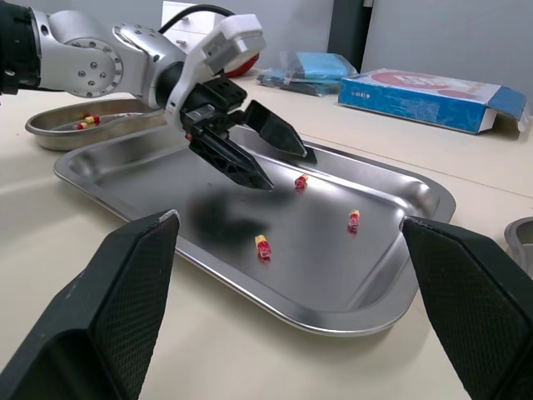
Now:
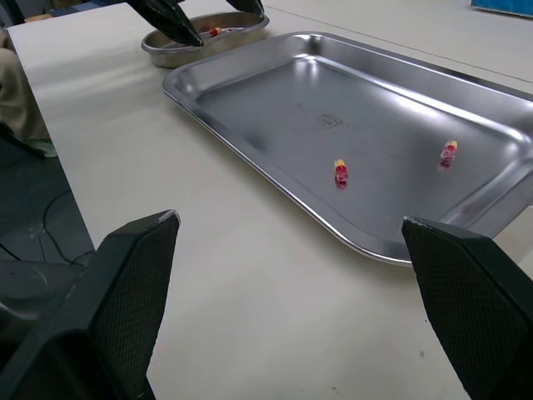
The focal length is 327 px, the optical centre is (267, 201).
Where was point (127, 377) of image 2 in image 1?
on the gripper
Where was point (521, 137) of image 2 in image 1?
[405, 204]
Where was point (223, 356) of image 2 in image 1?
out of view
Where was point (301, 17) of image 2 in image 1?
hidden
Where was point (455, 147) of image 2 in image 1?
[358, 215]
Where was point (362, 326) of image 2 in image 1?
out of view
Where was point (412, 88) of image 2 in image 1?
[309, 166]
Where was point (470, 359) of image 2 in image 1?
on the gripper
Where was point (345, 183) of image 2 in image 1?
[268, 259]
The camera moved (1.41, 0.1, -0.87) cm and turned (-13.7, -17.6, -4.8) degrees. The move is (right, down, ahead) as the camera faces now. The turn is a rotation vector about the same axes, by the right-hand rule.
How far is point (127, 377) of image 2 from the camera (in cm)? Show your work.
Match in image 1: it moves with the camera, so can't triangulate
Depth by eye ≈ 6.5 cm
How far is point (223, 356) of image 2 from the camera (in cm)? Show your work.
Match in image 1: out of view, so can't triangulate
Depth by eye ≈ 14.5 cm
